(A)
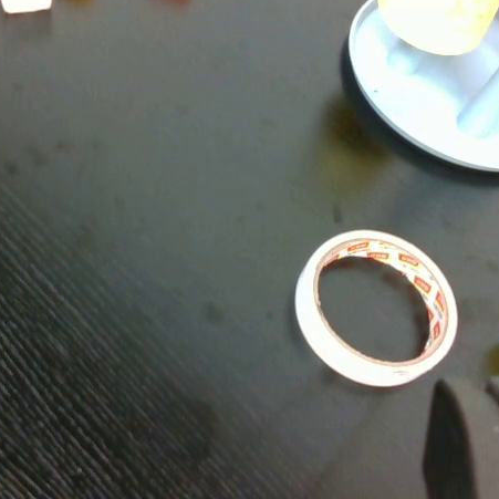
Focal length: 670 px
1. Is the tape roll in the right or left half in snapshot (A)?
Right.
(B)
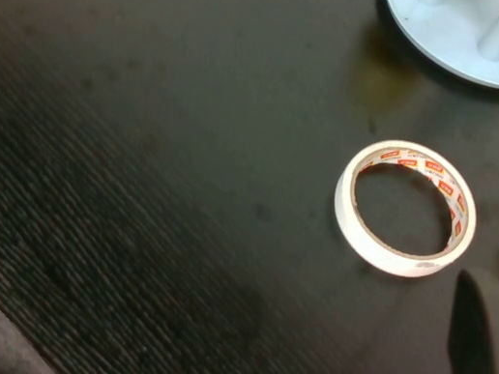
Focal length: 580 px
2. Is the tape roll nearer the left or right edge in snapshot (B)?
Right.
